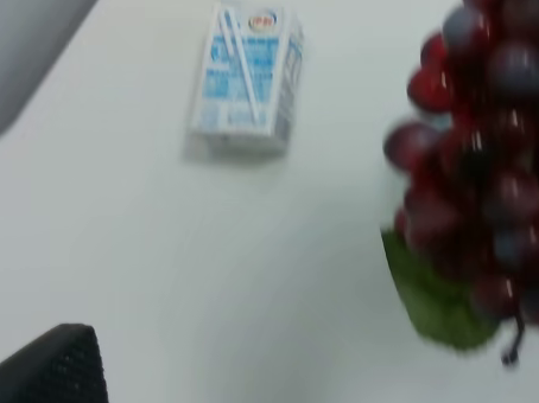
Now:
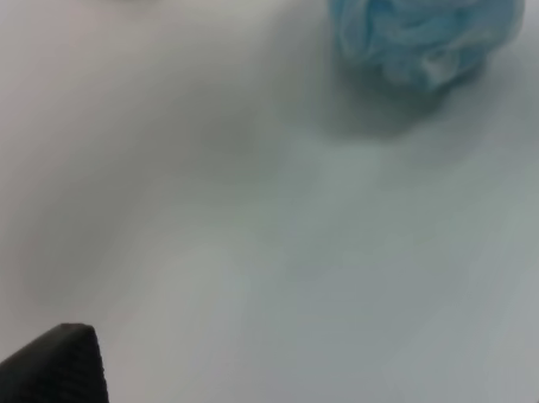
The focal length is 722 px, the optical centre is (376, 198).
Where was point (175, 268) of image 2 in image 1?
out of view
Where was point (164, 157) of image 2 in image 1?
[328, 331]
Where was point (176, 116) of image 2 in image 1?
[328, 289]
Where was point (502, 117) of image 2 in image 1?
out of view
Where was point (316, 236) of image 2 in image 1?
[471, 394]
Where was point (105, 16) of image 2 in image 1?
[241, 191]
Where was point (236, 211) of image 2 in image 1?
[399, 377]
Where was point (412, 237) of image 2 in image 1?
out of view
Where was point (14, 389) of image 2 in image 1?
on the gripper
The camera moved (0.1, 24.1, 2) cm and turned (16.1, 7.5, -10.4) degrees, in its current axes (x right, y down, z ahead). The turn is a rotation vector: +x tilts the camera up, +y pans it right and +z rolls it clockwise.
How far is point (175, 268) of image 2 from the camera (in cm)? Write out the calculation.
Same point in image 1: out of view, so can't triangulate
Depth ≈ 39.9 cm
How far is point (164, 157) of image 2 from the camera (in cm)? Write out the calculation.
Same point in image 1: (328, 331)
Lens distortion: small
With the camera's turn undone = (328, 331) rotated by (-16.1, -7.5, 10.4) degrees = (176, 541)
Shift in y = 541 - 157 = 384 px
Pixels from centre = 541 - 198 = 343 px
Depth = (focal length * move down - pixels from centre * move ahead) / shift = (722 * 24.1 - 343 * 2) / 384 = (17400.2 - 686) / 384 = 16714.2 / 384 = 43.5 cm
